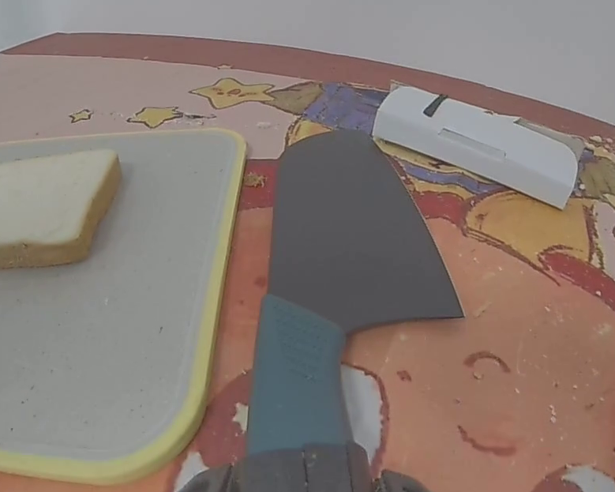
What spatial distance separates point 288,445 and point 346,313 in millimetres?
50

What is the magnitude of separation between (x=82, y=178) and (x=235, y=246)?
3.19 inches

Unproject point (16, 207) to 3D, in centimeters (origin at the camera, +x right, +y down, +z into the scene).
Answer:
(-12.4, -1.8, 15.4)

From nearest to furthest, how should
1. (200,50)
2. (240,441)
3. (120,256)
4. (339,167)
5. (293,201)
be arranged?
1. (240,441)
2. (120,256)
3. (293,201)
4. (339,167)
5. (200,50)

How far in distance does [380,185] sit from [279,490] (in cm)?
14.5

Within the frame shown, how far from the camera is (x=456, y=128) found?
0.211 meters

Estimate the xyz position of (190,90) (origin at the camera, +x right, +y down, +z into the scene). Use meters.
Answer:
(-0.093, -0.125, 0.313)

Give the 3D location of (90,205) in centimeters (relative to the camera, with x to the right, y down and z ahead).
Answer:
(-8.8, -1.7, 15.4)

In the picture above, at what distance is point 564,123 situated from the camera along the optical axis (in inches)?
12.18

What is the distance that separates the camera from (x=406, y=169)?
0.717 feet

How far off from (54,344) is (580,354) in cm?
17.4

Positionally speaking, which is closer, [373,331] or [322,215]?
[373,331]

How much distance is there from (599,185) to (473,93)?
158 millimetres

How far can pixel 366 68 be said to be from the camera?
38.2cm

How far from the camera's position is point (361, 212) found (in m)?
0.169

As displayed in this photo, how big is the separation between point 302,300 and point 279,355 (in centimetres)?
2.5

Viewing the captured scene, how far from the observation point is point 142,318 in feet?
0.406

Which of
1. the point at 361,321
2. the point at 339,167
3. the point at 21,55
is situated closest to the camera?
the point at 361,321

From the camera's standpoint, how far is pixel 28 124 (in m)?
0.266

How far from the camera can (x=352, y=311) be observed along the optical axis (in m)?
0.125

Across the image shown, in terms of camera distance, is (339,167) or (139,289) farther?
(339,167)

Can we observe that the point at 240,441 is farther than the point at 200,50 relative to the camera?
No

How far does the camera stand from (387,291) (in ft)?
0.437
